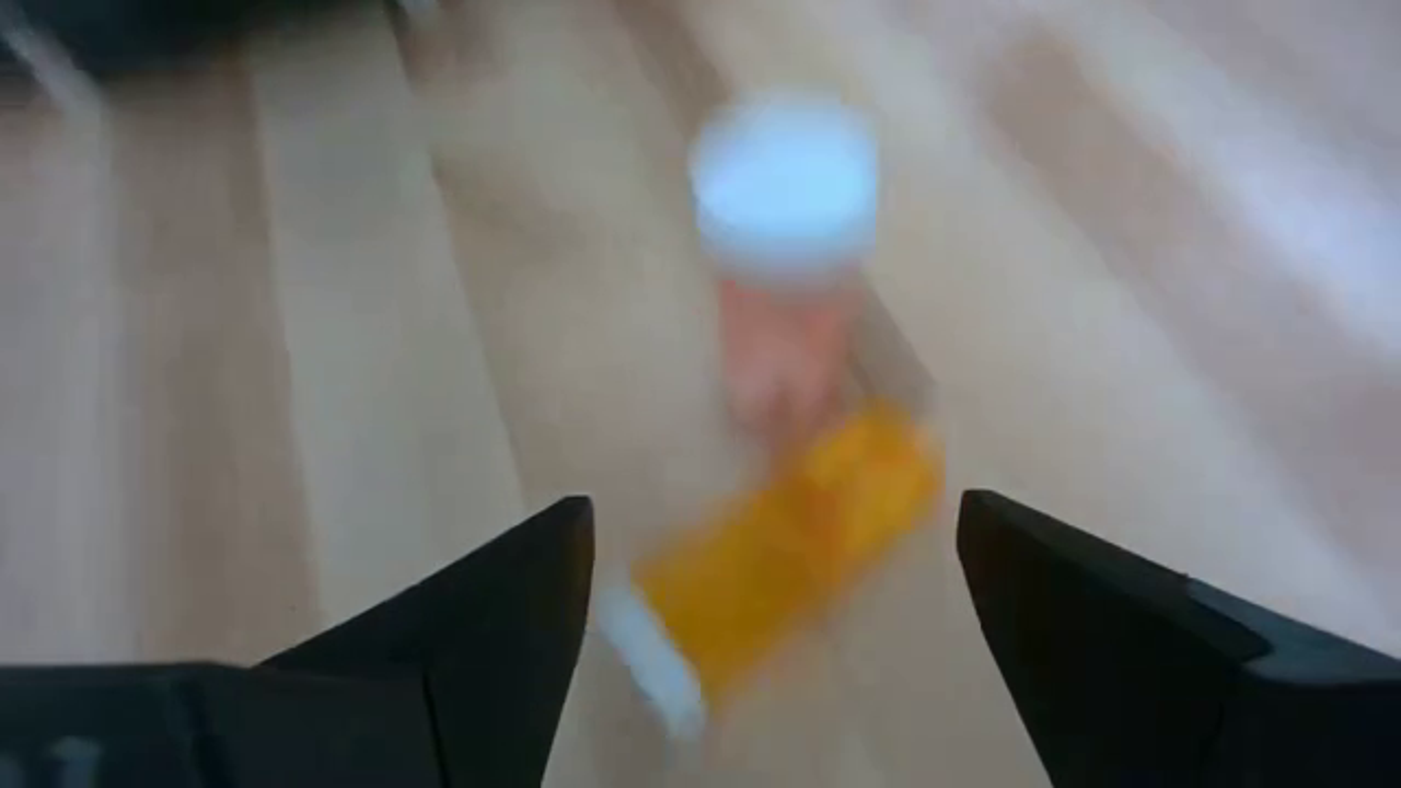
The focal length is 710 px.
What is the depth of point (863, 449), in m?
0.14
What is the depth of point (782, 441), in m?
0.15
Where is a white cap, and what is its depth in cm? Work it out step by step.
Pixel: (784, 163)
Edge pixels: (692, 187), (878, 187)
Size in the image = 878 − 692 = 186 px
Actual size ≈ 2.6 cm
Depth = focal length × actual size / size in the image = 710 × 2.6 / 186 = 9.9 cm
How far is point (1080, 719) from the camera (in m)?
0.08
